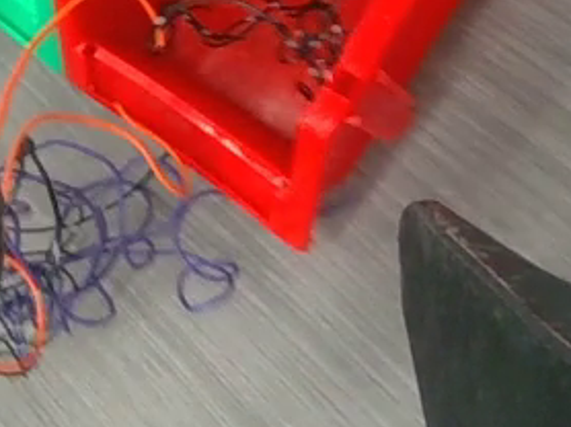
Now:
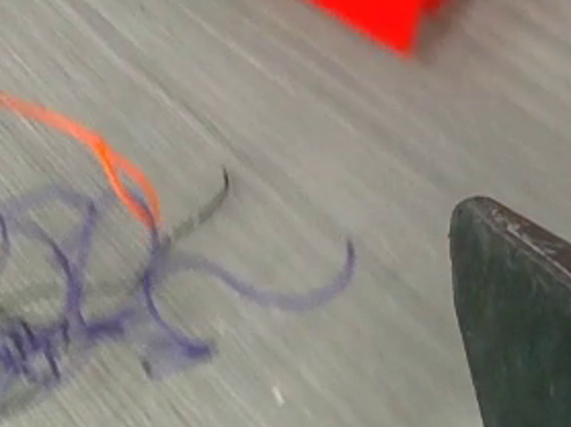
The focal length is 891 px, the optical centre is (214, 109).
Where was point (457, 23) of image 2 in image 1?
[365, 192]
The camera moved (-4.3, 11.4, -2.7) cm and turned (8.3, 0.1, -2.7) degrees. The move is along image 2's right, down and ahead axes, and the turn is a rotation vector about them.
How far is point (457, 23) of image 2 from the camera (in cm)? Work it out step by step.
Same point in image 1: (365, 192)
Lens distortion: small
Corrected for the turn = (365, 192) rotated by (-8.3, -0.1, 2.7) degrees = (360, 332)
Disparity in y = 332 - 23 = 309 px
Pixels from centre = 332 - 109 = 223 px
Depth = (focal length * move down - pixels from centre * move ahead) / disparity = (891 * 11.4 - 223 * (-2.7)) / 309 = (10157.4 - (-602.1)) / 309 = 10759.5 / 309 = 34.8 cm
